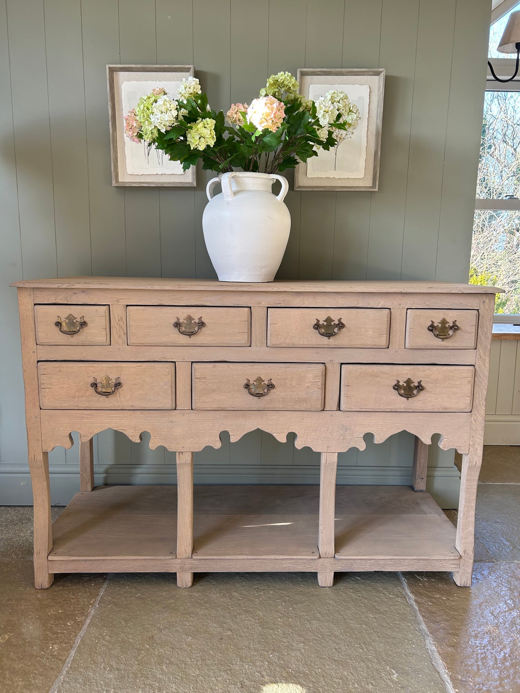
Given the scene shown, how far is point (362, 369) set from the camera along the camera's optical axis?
1507 millimetres

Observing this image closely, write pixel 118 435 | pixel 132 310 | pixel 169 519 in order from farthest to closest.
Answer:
pixel 118 435
pixel 169 519
pixel 132 310

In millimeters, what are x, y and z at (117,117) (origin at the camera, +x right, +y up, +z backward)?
(-587, 943, -1940)

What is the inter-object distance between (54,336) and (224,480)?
3.55 ft

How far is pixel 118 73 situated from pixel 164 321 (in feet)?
3.79

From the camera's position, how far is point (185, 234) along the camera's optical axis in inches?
80.4

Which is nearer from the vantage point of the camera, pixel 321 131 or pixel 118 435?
pixel 321 131

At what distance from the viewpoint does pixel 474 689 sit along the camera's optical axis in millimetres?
1225

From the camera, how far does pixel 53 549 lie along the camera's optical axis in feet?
5.25

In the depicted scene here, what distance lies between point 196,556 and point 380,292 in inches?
41.3

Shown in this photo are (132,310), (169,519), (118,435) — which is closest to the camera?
(132,310)

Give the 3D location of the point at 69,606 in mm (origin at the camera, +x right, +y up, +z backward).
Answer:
(-604, -829, -1503)

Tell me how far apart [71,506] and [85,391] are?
0.67 metres

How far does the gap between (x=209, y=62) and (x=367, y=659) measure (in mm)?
2177

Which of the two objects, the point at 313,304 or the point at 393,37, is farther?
the point at 393,37

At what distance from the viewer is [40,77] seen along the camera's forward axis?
6.37ft

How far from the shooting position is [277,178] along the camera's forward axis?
5.29 feet

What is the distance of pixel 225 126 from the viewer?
1.61 m

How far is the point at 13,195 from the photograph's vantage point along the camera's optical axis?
2.01m

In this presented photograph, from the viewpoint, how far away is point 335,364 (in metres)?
1.51

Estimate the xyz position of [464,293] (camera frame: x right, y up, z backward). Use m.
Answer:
(0.64, 0.17, -1.49)

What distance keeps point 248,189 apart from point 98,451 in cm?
135

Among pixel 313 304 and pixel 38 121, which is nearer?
pixel 313 304
